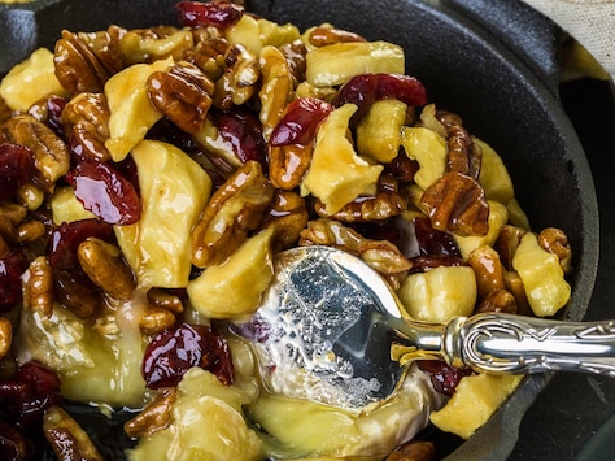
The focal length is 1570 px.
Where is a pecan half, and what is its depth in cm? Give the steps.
Position in the image: (356, 246)
Endpoints: (308, 226), (410, 266)
Span in the image = sqrt((410 - 308)**2 + (266 - 226)**2) = 110 px
True span ~ 3.1 cm
Distance = focal length * true span / span in the image = 1570 * 3.1 / 110 = 44.2 cm
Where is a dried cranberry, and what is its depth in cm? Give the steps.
Position in the image: (380, 91)
Endpoints: (336, 96), (424, 87)
Span in the image = sqrt((424 - 336)**2 + (96 - 87)**2) = 88 px
True span ~ 2.5 cm
Distance = focal length * true span / span in the image = 1570 * 2.5 / 88 = 44.6 cm
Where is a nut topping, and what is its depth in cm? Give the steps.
Position in the image: (231, 214)
Endpoints: (196, 265), (261, 168)
Span in the image = sqrt((261 - 196)**2 + (265 - 168)**2) = 117 px
True span ~ 3.2 cm
Distance = focal length * true span / span in the image = 1570 * 3.2 / 117 = 42.9 cm
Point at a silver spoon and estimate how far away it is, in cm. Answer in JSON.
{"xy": [376, 340], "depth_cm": 43.1}
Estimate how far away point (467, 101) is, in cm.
50.3
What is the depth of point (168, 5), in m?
0.511
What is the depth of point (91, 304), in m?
0.438
